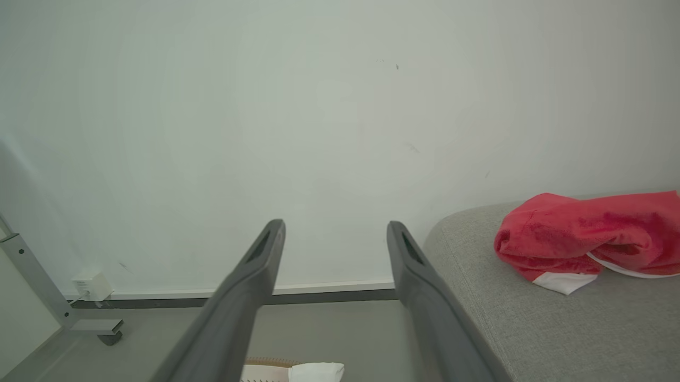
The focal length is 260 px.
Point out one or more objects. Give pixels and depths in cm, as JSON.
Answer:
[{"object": "red garment", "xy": [589, 241], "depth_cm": 21.5}]

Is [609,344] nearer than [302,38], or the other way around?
[609,344]

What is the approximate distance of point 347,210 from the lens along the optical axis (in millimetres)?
640

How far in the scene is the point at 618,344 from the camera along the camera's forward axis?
199mm

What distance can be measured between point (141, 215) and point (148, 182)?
112 mm

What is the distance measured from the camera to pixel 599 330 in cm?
21.3

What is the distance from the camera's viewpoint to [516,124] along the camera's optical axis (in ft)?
1.676

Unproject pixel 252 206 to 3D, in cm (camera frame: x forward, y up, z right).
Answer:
(66.2, 1.5, -21.8)

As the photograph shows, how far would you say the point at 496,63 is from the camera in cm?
47.0

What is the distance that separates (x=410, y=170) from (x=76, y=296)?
1144 millimetres

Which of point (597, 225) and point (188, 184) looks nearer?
point (597, 225)

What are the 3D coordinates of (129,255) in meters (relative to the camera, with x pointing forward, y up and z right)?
(0.783, -0.132, -0.638)

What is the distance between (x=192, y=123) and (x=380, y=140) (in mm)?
427

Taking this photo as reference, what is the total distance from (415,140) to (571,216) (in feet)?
1.199

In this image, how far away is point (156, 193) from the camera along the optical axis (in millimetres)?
676

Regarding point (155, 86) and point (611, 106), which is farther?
point (155, 86)

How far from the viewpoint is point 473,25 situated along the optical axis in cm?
44.8

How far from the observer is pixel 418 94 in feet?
1.672
